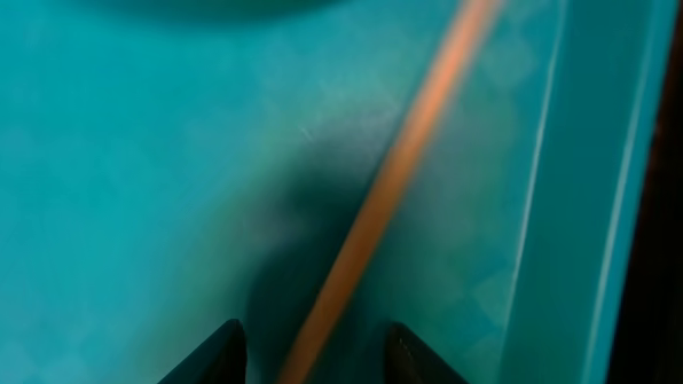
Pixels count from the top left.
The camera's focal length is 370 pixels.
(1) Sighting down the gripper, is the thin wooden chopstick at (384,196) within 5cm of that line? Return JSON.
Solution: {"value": true}
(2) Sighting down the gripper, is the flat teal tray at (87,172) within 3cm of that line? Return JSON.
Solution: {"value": false}
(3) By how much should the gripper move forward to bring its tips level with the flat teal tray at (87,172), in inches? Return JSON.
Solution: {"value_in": 1.1}
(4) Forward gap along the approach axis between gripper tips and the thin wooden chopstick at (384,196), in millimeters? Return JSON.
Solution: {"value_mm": 19}
